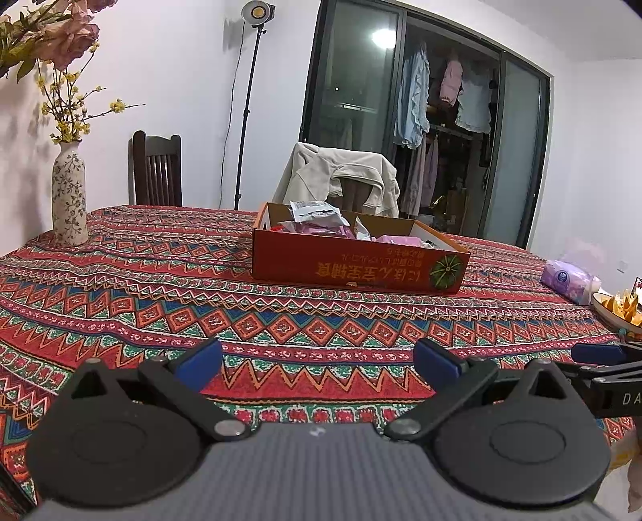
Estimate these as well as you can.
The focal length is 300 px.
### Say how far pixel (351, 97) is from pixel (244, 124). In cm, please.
85.5 centimeters

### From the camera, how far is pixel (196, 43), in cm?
106.5 centimeters

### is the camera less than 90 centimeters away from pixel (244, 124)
nope

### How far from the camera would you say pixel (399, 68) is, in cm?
189.7 centimeters

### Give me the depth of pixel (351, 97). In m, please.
2.000 meters

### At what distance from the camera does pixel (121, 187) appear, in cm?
77.2 centimeters

